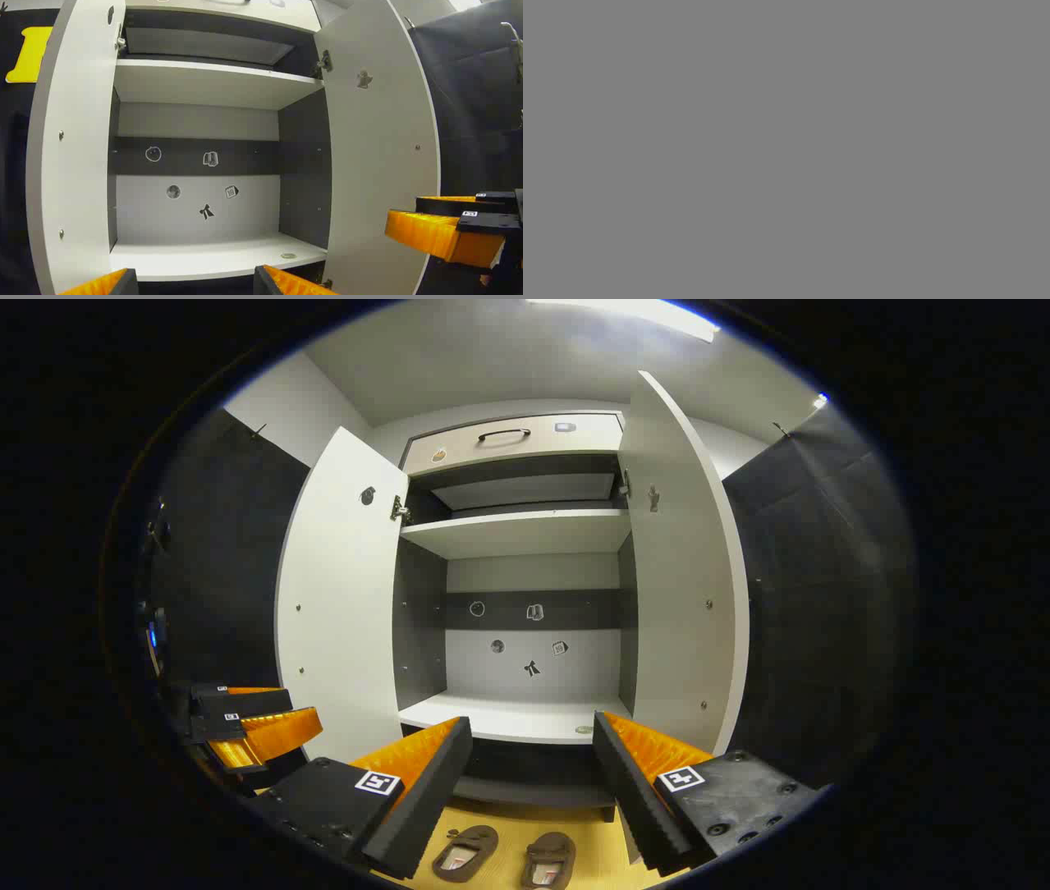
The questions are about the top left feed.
The z-distance from the camera to point (347, 53) is fifty-one centimetres.
The camera sees point (33, 75) at a depth of sixty-three centimetres.
The camera's distance to point (289, 108) is greater than its distance to the white shoe cabinet at (212, 85) by seventeen centimetres.
